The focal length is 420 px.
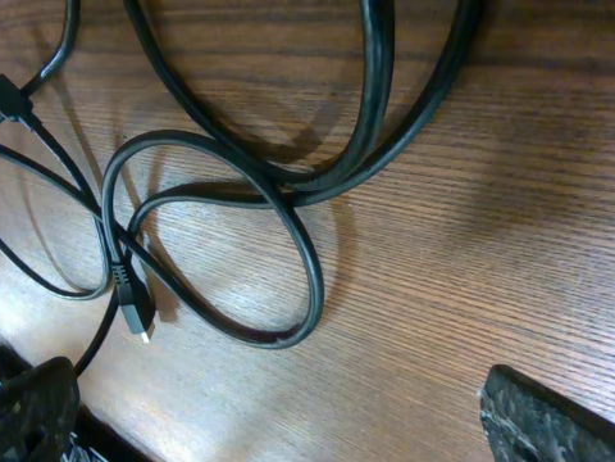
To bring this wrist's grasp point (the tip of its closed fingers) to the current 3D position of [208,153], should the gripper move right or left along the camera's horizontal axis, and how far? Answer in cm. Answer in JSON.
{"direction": "left", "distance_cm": 3.3}

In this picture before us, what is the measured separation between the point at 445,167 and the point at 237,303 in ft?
0.389

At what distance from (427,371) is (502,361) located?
0.028m

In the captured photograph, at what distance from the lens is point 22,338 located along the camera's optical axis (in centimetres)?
43.1

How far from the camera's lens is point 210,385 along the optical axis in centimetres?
24.4

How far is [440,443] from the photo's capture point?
0.536ft

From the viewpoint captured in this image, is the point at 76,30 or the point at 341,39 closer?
the point at 341,39

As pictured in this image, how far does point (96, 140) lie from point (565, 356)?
0.718 ft

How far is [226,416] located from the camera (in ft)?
0.816

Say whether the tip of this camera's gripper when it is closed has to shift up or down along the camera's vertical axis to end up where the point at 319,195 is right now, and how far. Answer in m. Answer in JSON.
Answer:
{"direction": "up", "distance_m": 0.047}

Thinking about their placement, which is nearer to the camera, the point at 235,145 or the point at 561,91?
the point at 561,91

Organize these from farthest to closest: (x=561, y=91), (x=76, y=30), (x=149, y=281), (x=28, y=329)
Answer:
(x=28, y=329), (x=149, y=281), (x=76, y=30), (x=561, y=91)

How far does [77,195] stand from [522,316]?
0.219 metres

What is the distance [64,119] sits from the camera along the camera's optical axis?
0.218 metres

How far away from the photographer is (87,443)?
0.384 metres

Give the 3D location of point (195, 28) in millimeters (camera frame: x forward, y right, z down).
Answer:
(148, -41, -73)

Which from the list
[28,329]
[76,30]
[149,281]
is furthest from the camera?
[28,329]

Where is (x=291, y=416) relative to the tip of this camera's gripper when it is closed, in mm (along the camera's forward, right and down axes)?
(116, -3, 59)

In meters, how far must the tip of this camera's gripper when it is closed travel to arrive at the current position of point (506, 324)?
0.075

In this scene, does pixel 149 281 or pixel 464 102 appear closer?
pixel 464 102

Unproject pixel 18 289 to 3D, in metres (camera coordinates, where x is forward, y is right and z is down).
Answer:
(0.375, -0.273, 0.055)

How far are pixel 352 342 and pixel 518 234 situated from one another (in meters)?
0.077

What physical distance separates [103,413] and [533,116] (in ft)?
1.379

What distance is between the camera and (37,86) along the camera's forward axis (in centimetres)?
21.0

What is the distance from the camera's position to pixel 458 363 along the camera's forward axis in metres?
0.145

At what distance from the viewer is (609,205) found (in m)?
0.104

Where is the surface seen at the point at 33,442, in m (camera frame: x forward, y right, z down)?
(0.077, -0.053, 0.041)
